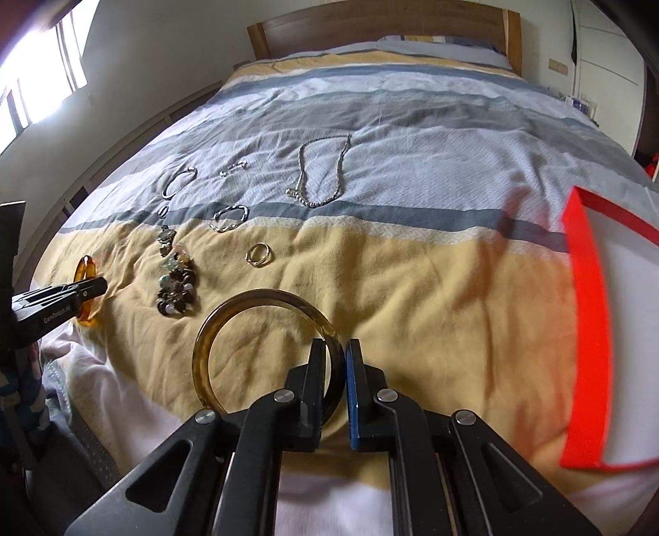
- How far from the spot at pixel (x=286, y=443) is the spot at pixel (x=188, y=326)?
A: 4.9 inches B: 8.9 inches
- A
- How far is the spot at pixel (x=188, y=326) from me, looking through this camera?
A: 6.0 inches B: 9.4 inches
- A
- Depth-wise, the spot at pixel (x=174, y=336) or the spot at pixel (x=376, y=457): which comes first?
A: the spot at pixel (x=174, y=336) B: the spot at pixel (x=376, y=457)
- B
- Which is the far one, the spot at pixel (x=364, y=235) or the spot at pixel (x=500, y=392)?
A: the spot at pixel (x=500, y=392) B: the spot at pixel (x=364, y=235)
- B
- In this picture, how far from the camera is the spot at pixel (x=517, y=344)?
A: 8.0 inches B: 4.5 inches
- B
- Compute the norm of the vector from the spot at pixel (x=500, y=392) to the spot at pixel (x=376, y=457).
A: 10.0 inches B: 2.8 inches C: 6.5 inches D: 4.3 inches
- B
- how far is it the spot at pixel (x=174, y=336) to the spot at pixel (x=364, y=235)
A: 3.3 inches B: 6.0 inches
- B
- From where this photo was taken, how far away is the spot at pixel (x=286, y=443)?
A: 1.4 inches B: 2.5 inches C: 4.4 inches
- B
